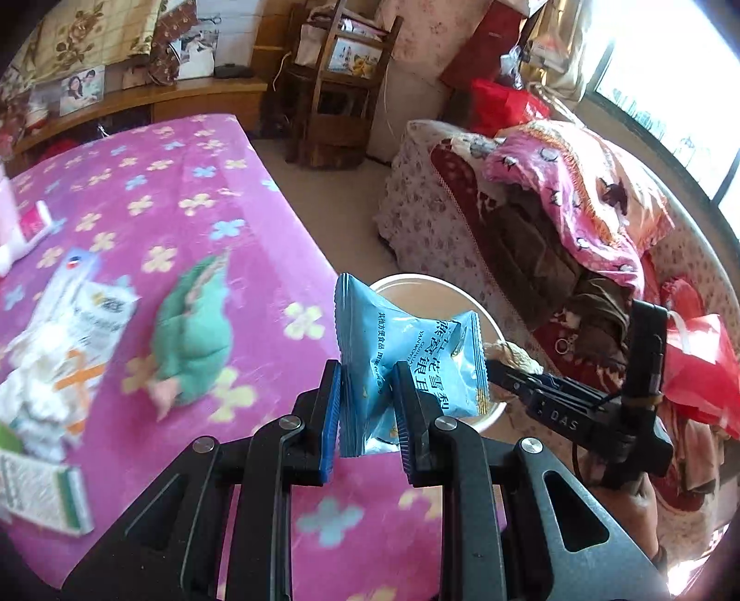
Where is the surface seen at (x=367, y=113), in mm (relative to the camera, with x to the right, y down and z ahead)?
(6, -987, 1252)

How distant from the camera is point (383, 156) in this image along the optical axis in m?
1.525

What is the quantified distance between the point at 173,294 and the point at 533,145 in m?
0.739

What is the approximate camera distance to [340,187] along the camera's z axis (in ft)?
4.200

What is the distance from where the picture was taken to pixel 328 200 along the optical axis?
1.175m

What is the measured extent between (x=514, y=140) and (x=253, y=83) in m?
1.165

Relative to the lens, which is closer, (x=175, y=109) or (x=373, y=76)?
(x=175, y=109)

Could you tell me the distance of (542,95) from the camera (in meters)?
0.824

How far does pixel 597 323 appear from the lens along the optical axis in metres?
0.468

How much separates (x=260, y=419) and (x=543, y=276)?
596 mm

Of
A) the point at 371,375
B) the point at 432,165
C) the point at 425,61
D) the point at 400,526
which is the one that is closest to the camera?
the point at 371,375

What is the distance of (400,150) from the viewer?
2.738 ft

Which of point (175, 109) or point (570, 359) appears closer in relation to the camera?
point (570, 359)

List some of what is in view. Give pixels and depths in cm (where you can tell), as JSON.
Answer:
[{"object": "small carton", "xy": [42, 490]}, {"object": "green plush toy", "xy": [192, 342], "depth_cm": 15.3}, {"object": "blue snack packet", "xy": [407, 352], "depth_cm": 12.6}, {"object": "white bin", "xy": [490, 324], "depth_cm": 44.8}]

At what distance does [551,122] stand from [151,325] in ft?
3.210

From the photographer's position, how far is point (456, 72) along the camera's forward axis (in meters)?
1.064

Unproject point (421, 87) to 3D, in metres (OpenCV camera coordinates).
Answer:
(0.301, -1.173, 1.208)

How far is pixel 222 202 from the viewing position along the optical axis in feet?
1.033
